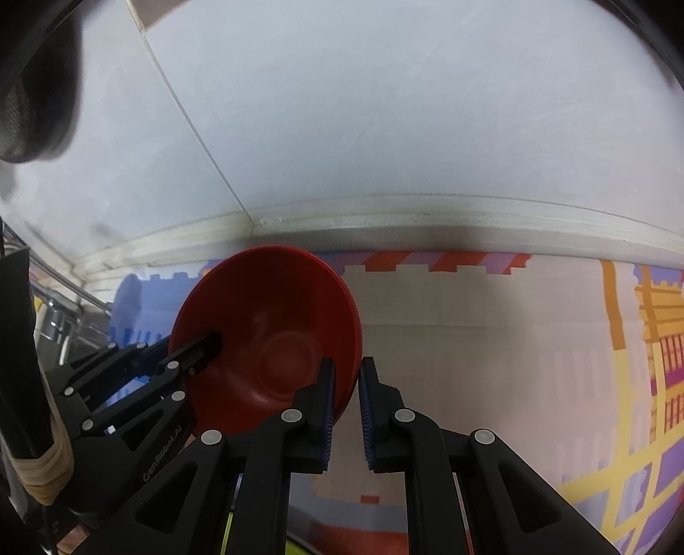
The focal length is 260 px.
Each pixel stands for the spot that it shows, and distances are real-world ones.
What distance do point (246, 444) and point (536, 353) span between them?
209mm

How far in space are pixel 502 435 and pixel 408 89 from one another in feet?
0.770

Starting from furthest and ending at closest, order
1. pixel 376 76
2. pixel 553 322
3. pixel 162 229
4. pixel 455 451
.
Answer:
1. pixel 162 229
2. pixel 553 322
3. pixel 376 76
4. pixel 455 451

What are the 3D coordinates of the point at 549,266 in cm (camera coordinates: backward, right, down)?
(-18.7, 18.5, -2.5)

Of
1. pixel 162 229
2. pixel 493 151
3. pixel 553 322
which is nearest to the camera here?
pixel 493 151

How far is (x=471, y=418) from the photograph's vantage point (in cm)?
16.1

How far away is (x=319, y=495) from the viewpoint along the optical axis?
0.154m

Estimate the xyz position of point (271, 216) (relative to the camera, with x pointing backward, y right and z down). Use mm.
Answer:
(-217, -65, -68)

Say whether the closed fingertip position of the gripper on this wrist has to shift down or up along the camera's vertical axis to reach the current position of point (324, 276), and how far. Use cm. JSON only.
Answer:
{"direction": "up", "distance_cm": 4.5}

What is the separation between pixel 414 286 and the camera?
8.13 inches

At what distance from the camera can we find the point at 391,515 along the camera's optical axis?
0.455 ft

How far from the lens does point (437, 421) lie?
6.51 inches

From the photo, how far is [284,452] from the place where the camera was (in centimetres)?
6.4

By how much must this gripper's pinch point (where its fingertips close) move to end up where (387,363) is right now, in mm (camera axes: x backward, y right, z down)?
(-61, 29, 16)

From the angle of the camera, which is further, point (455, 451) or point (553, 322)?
point (553, 322)

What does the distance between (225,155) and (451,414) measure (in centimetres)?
24.8

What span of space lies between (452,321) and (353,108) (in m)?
0.164

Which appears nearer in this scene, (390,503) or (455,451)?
(455,451)

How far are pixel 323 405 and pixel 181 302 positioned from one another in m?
0.239

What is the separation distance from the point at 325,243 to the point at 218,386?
143 mm

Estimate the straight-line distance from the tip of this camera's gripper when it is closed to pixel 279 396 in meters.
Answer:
0.061

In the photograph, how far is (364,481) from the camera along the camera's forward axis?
0.155 m

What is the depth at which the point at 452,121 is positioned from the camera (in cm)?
12.3

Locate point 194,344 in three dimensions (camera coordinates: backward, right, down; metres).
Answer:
(-0.131, -0.086, 0.029)

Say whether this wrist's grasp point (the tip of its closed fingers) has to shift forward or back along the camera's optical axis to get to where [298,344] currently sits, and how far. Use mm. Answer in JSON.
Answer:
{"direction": "forward", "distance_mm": 38}

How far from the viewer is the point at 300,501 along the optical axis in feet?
0.502

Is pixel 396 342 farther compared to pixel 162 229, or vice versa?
pixel 162 229
